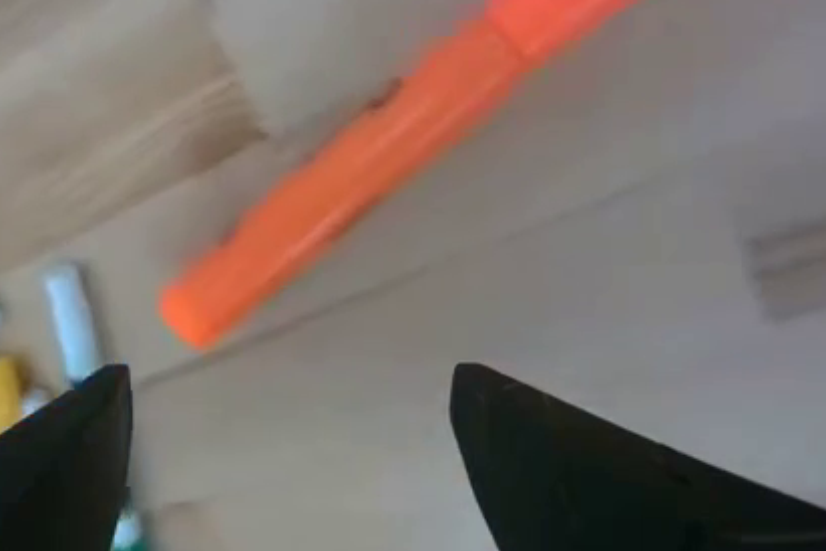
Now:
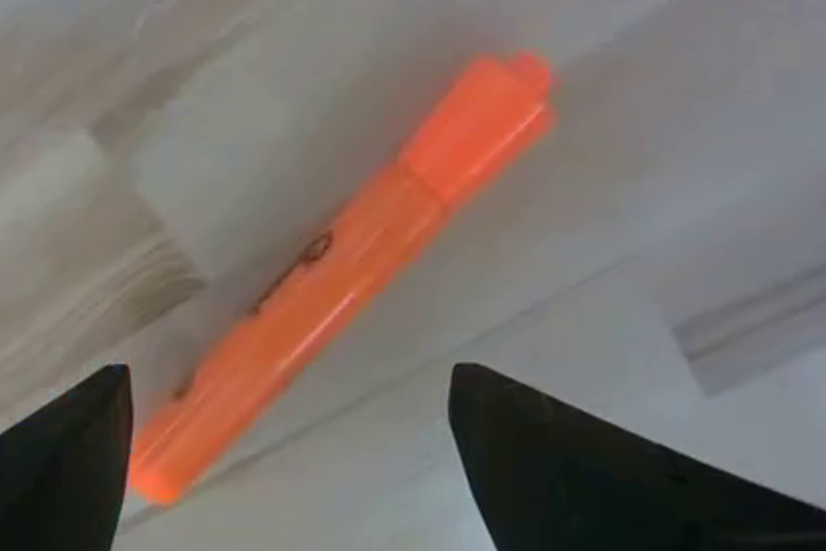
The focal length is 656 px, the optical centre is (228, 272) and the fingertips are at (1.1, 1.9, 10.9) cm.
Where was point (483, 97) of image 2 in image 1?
out of view
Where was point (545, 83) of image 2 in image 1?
out of view
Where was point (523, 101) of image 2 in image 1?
out of view
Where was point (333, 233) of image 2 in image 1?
[403, 80]
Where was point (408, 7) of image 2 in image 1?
out of view
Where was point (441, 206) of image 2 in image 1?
[520, 62]
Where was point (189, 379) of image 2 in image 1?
[235, 227]
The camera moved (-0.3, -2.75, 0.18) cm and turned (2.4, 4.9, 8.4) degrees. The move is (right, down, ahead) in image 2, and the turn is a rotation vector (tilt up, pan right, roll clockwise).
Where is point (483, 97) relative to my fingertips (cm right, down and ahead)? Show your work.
In image 1: out of view, so can't triangulate
Depth ~ 11.3 cm
Right of the camera = (x - centre x) * depth / focal length = (483 - 228) * 11.3 / 656 = 4.4 cm
Down from the camera = (y - centre y) * depth / focal length = (97 - 272) * 11.3 / 656 = -3.0 cm
From the fingertips = (right, down, depth) - fingertips = (4.4, -3.0, 11.3) - (1.1, 1.9, 10.9) = (3.3, -4.9, 0.4) cm
If I closed now, would that point be between the fingertips? no
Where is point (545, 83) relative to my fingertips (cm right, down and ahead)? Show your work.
In image 1: out of view, so can't triangulate
Depth ~ 11.9 cm
Right of the camera = (x - centre x) * depth / focal length = (545 - 228) * 11.9 / 656 = 5.8 cm
Down from the camera = (y - centre y) * depth / focal length = (83 - 272) * 11.9 / 656 = -3.4 cm
From the fingertips = (right, down, depth) - fingertips = (5.8, -3.4, 11.9) - (1.1, 1.9, 10.9) = (4.7, -5.3, 1.0) cm
If I closed now, would that point be between the fingertips? no
